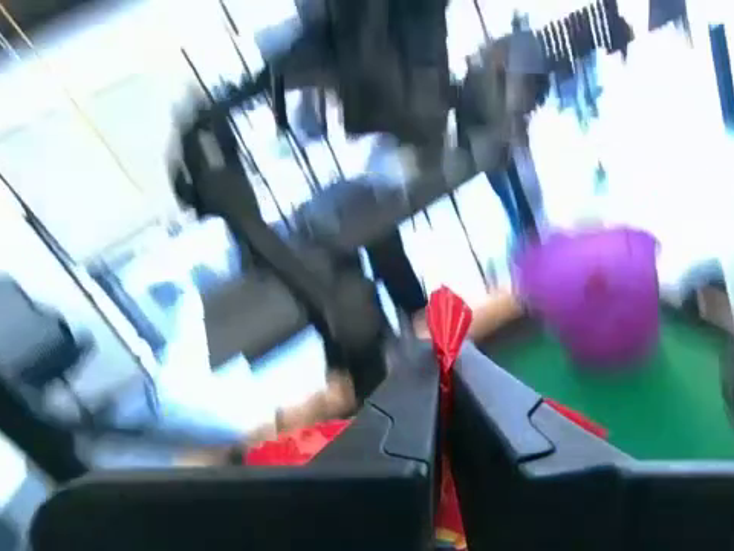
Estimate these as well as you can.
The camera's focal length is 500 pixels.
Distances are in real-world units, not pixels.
Between the spot at (x=613, y=369) and the spot at (x=104, y=26), the distance is 323.2 cm.
Given the spot at (x=187, y=22) and the spot at (x=347, y=368), the farther one from the lens is the spot at (x=187, y=22).
From the viewpoint, the spot at (x=373, y=303) is farther than the spot at (x=613, y=369) by approximately 9.0 cm.
The image puts the spot at (x=480, y=311) at a depth of 73.9 cm.
The camera sees the spot at (x=115, y=202) at a depth of 299.3 cm.
The depth of the spot at (x=104, y=26) is 282.6 cm.
The spot at (x=187, y=22) and the spot at (x=480, y=311) sit about 287.0 cm from each other.
The distance from the spot at (x=115, y=202) to the spot at (x=347, y=368) is 282.2 cm.
